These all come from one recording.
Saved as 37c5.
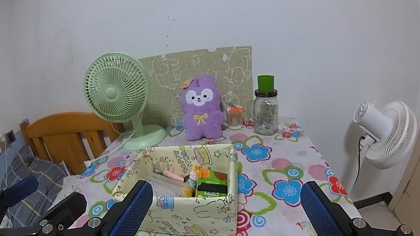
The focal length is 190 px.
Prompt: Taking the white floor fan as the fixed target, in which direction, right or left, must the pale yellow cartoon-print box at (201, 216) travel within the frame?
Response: right

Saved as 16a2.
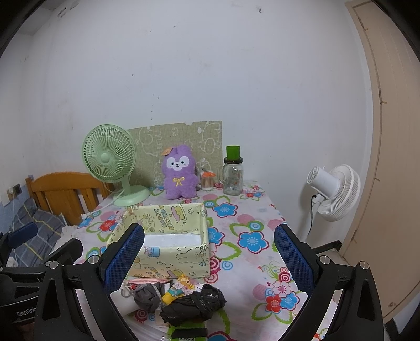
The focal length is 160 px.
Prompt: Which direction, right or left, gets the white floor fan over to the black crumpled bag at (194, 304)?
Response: left

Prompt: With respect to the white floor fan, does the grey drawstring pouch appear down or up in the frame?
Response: down

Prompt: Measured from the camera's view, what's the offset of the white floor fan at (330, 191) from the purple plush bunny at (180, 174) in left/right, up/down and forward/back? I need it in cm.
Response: 66.2 to the right, 7.3 down, 2.9 back

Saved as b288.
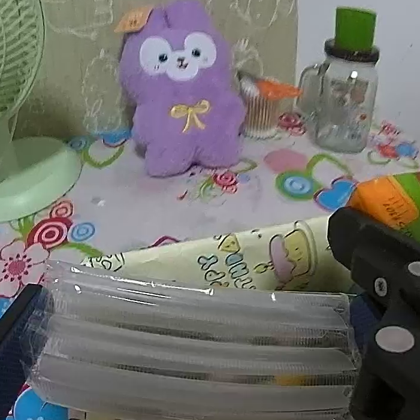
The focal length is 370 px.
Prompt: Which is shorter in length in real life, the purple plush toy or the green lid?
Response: green lid

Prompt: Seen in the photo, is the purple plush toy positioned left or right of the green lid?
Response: left

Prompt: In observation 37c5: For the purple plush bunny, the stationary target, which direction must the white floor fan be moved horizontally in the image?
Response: left

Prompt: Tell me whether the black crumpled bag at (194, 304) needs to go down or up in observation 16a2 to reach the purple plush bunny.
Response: up

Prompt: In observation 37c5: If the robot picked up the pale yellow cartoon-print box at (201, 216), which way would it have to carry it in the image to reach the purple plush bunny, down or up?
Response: up

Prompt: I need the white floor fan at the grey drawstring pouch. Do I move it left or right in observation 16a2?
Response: left

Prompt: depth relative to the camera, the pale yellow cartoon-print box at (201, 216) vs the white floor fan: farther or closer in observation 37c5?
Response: closer

